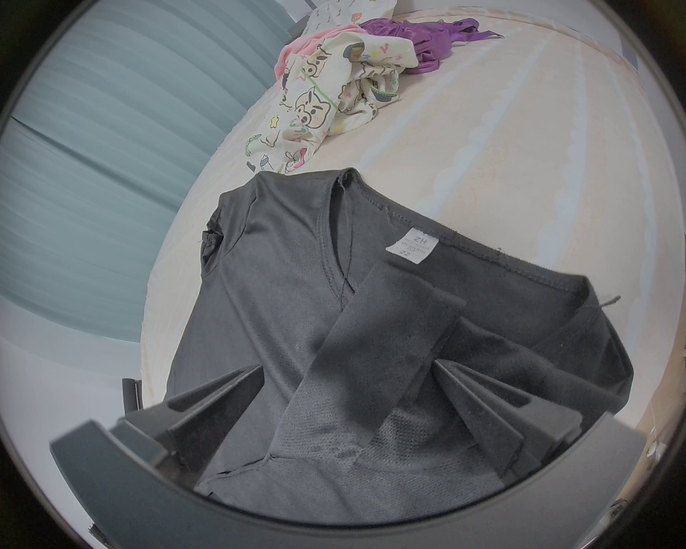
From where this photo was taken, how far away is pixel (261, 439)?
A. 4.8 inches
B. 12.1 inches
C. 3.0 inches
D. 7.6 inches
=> A
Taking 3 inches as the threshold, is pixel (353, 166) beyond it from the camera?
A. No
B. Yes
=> B
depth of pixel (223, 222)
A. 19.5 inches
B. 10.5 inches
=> B
